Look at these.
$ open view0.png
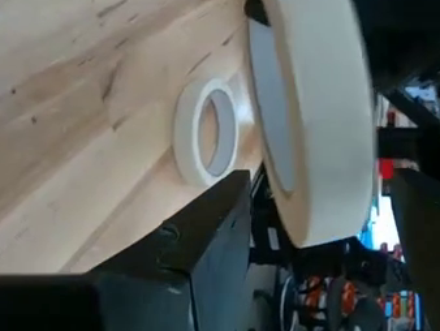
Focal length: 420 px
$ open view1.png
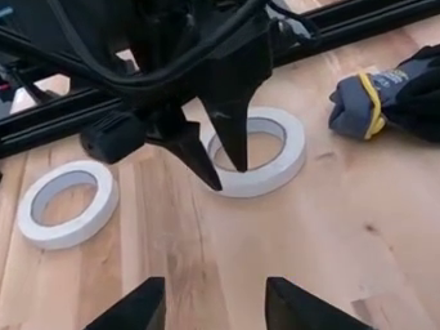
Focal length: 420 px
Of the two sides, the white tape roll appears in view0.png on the right.
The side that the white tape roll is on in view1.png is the left.
